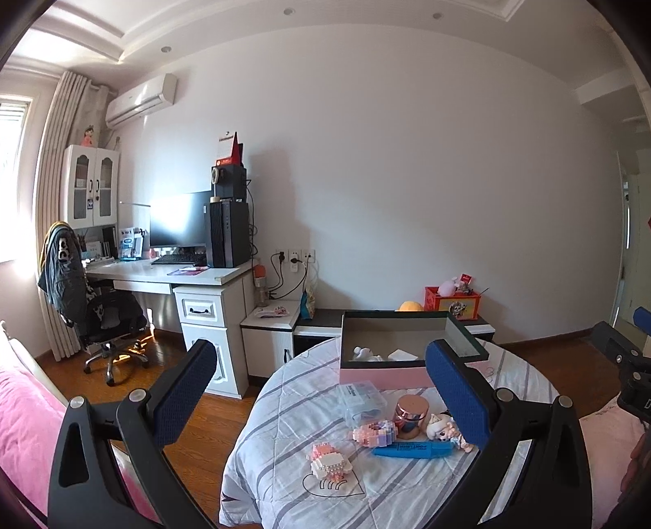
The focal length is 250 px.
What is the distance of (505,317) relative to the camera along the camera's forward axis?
1568 mm

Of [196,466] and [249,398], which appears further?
[249,398]

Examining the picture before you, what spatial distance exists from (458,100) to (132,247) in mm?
2814

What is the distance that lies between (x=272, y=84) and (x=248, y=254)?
123.5 centimetres

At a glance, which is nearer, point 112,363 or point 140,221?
point 112,363

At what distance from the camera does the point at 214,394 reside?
1253 millimetres

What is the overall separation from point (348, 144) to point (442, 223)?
793 millimetres

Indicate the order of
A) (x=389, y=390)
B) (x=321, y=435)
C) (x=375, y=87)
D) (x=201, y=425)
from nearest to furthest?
1. (x=321, y=435)
2. (x=389, y=390)
3. (x=201, y=425)
4. (x=375, y=87)

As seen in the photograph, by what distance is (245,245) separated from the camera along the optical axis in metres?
1.484

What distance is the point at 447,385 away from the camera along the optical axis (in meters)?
0.087

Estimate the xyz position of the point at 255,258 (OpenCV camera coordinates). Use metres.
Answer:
(-0.461, -0.037, 1.611)

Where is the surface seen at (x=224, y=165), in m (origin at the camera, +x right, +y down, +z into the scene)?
(-0.576, -0.570, 1.279)

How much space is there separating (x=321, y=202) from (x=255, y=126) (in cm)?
72.2

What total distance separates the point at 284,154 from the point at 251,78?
73.3 centimetres

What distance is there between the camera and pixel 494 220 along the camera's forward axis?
1.471 metres

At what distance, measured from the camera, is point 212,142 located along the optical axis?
5.068 ft

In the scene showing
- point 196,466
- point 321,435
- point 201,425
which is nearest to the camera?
point 321,435

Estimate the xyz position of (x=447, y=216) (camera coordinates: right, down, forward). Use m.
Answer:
(0.805, -0.317, 1.501)

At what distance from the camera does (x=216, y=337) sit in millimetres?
1165

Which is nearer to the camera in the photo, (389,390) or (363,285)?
(389,390)

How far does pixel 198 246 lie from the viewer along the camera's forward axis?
1490 mm

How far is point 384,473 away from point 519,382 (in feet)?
1.077

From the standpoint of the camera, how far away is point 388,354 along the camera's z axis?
50.5 cm
